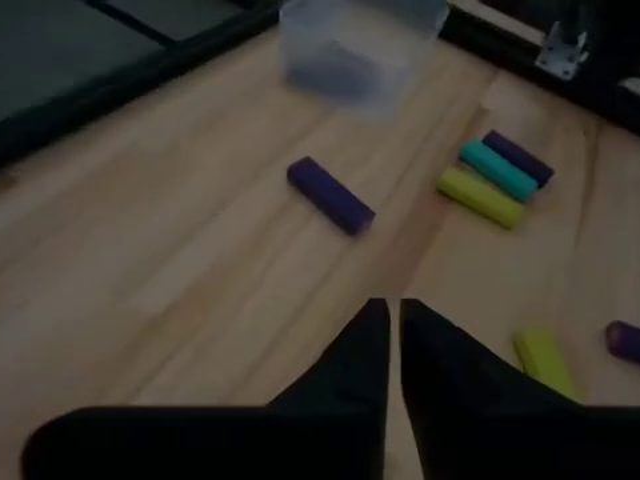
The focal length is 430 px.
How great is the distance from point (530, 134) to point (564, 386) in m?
0.305

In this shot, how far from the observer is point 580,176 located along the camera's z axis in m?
0.435

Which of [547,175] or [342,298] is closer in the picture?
[342,298]

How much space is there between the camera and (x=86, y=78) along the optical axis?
5.478 feet

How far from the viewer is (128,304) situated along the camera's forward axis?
0.867 ft

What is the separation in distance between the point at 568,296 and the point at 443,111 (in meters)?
0.236

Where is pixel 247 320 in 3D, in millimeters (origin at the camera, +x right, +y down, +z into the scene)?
(-44, 50, 271)

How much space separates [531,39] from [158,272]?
62.0cm

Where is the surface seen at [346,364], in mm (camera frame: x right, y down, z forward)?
(4, 20, 69)

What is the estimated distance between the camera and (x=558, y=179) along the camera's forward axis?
423 millimetres

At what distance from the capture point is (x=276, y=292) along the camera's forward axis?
0.286 m

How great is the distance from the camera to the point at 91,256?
0.917ft

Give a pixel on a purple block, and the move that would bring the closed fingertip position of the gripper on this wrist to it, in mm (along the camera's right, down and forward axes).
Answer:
(330, 196), offset (-11, -53, 223)

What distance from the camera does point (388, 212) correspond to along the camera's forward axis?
0.351m

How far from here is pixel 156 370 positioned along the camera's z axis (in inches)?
9.58

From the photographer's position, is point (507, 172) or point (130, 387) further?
point (507, 172)

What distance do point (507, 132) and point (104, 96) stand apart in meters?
0.391

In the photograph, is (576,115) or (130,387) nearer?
(130,387)
